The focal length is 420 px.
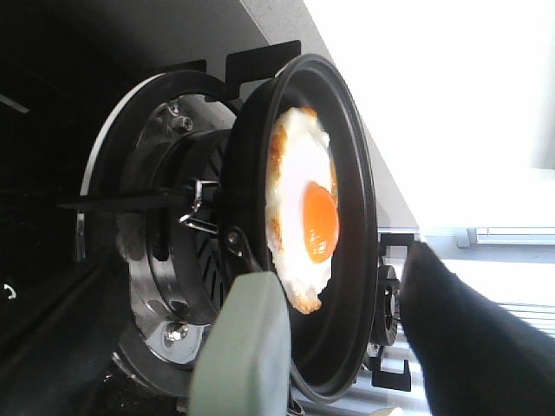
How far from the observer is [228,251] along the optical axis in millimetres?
156

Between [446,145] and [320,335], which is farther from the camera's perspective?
[446,145]

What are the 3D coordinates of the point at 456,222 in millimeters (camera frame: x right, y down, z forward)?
(477, 90, 1143)

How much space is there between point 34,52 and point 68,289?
12.9cm

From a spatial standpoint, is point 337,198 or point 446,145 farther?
point 446,145

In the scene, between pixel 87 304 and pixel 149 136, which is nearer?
pixel 87 304

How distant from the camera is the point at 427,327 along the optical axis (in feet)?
0.300

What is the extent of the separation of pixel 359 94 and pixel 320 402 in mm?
465

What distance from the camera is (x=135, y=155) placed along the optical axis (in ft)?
0.668

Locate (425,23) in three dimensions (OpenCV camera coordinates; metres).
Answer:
(0.153, -0.171, 0.444)

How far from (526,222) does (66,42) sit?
1128 millimetres

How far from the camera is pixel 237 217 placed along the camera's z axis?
157mm

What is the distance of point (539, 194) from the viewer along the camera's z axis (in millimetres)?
872

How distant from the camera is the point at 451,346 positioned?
0.083 m

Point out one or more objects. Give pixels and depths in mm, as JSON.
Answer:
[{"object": "black frying pan", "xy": [351, 287], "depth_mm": 278}, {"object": "fried egg", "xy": [303, 217], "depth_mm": 225}]

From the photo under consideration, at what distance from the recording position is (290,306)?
0.232m

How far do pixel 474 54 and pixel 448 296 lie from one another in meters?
0.473

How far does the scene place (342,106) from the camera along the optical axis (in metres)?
0.257
